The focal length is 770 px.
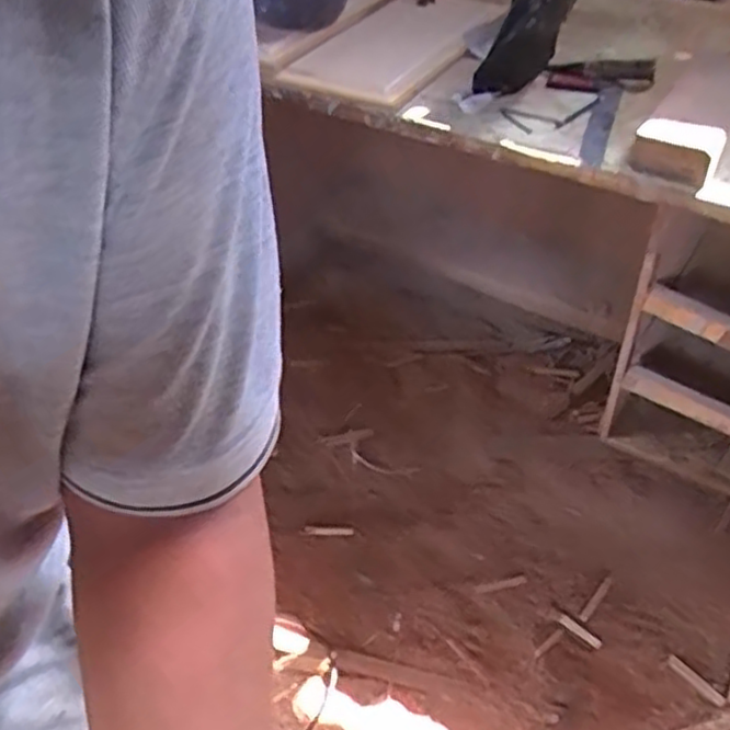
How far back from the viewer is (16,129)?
0.677 feet

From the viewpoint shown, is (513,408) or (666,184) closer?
(666,184)

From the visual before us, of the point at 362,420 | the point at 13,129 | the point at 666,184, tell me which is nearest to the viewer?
the point at 13,129

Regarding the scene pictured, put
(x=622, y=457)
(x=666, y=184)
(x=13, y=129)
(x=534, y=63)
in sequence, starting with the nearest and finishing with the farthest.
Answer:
(x=13, y=129) < (x=666, y=184) < (x=534, y=63) < (x=622, y=457)

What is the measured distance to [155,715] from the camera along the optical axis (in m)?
0.33

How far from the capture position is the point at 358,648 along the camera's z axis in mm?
1387

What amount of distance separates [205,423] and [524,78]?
120.0cm

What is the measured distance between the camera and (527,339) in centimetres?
212.3

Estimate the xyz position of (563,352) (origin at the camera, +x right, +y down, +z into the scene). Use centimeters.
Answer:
(52.2, -3.3, 201.3)

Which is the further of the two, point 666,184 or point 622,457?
point 622,457

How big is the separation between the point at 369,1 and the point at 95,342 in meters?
1.75

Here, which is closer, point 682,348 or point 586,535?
point 586,535

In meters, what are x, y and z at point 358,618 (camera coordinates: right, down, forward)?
(-0.011, 0.469, 1.430)

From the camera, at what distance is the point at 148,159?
0.773 feet

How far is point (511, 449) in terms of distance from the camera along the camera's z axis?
5.796 feet

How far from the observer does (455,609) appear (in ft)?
4.71

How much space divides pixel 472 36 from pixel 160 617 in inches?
57.87

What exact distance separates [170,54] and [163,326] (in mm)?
95

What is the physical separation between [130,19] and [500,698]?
1.31 meters

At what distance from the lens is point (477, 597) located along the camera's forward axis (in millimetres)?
1436

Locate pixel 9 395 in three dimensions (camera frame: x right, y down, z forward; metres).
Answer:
(-0.122, 0.010, 0.266)

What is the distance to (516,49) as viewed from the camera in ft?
4.34

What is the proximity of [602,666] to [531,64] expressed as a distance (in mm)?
1076
